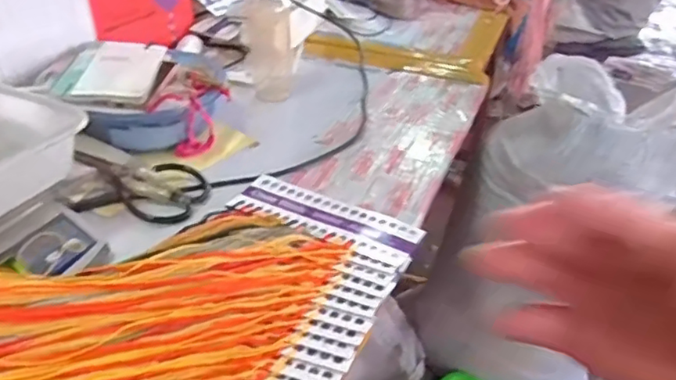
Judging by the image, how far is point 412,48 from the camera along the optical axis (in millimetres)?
1201

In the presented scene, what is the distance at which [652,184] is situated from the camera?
0.98 m

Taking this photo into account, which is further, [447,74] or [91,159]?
[447,74]

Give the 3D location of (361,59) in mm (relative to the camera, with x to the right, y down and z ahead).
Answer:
(46, -257, 1187)

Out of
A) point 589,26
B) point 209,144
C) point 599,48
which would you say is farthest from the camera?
point 599,48

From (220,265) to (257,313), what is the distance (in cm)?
7.0

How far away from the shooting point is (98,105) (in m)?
0.79

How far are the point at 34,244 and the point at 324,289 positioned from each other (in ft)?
1.01

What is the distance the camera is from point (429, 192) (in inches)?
31.56

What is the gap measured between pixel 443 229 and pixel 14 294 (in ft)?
4.13

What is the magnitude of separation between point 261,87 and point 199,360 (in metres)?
0.58

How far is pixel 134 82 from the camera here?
34.25 inches

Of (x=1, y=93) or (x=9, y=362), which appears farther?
(x=1, y=93)

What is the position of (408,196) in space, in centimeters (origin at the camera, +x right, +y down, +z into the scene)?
(9.3, 0.9, 79.6)

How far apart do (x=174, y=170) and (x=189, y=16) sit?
0.44 meters

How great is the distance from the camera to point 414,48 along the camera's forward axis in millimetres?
1200

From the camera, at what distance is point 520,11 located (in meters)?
1.47

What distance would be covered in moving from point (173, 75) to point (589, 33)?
1.32m

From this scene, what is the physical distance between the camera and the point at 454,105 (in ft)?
3.37

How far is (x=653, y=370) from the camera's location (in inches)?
10.71

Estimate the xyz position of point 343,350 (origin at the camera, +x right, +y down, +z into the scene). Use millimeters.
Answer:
(5, 155, 580)

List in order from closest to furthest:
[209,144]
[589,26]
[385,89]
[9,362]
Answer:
[9,362] → [209,144] → [385,89] → [589,26]

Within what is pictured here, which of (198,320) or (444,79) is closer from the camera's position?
(198,320)
